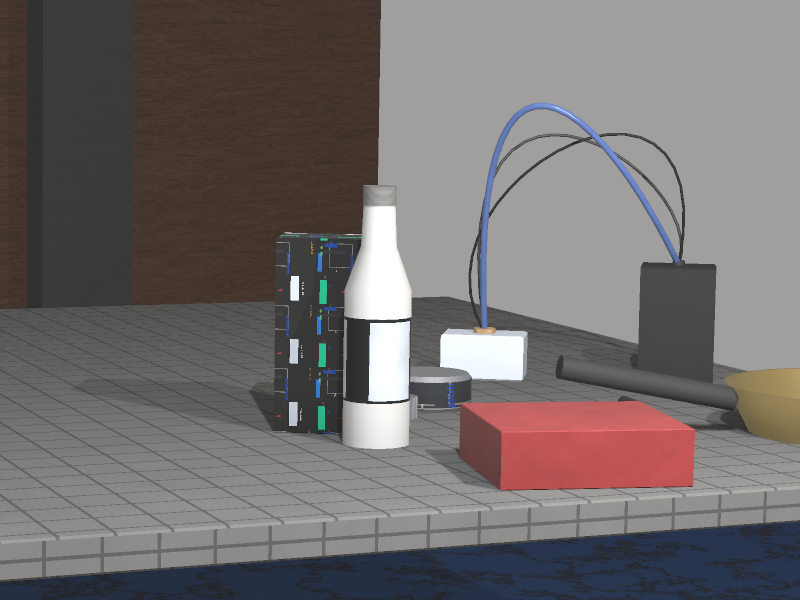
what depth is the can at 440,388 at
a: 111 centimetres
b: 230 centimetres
b
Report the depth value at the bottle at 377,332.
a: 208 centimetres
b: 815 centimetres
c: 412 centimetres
a
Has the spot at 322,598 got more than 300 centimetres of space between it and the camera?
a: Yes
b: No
a
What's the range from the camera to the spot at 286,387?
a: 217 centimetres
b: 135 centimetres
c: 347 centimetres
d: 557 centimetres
a
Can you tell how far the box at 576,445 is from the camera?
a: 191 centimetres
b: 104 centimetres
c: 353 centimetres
a
